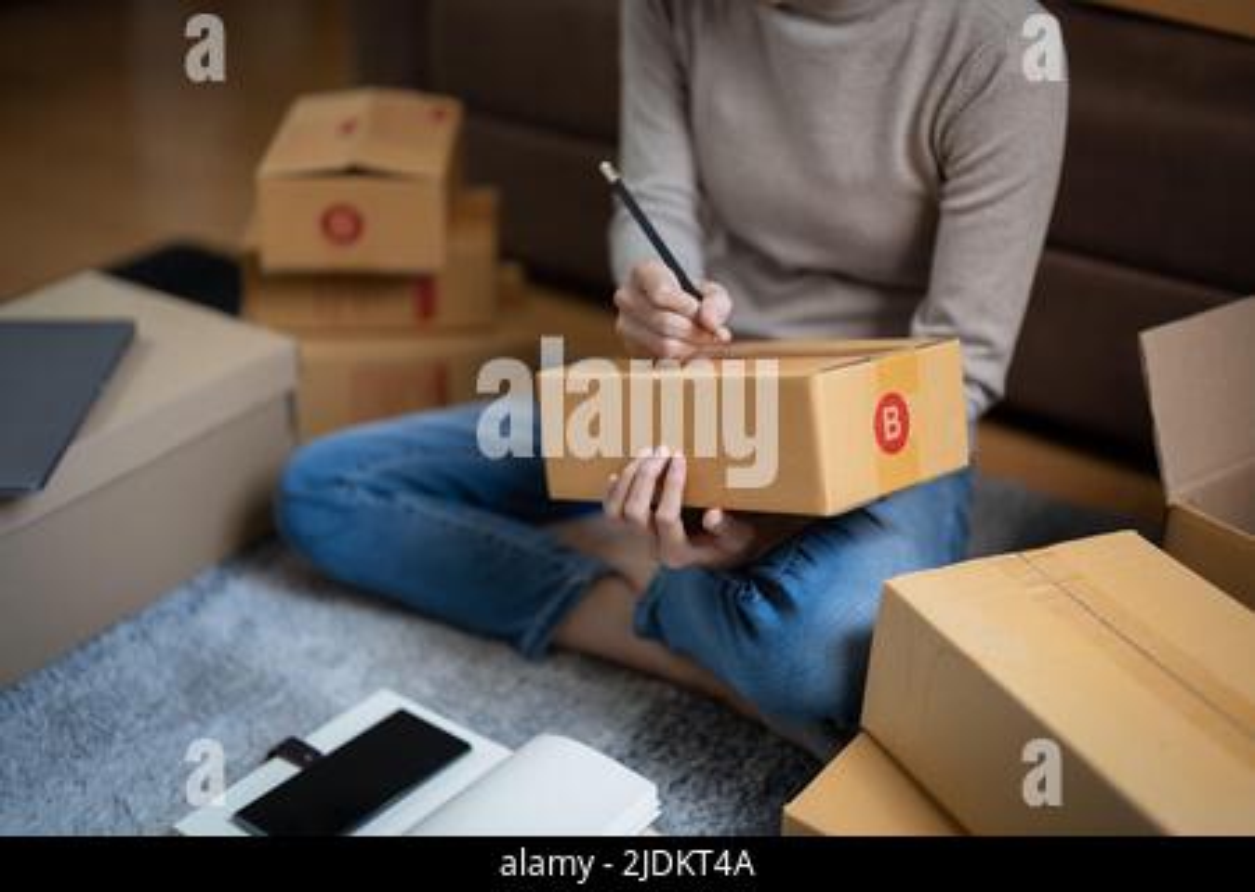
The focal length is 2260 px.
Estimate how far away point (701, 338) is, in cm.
144.5
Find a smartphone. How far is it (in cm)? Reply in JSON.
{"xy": [355, 779], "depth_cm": 147.9}
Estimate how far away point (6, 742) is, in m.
1.546
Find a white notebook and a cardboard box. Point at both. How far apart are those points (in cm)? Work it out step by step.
White notebook: at (472, 787), depth: about 142.7 cm
Cardboard box: at (790, 413), depth: about 133.9 cm
Offset in the image plane: about 30.5 cm
Depth offset = 142.7 - 133.9 = 8.8 cm
Total distance = sqrt(offset in the image plane^2 + depth offset^2) = sqrt(30.5^2 + 8.8^2) = 31.7 cm
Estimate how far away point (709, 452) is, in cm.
138.5
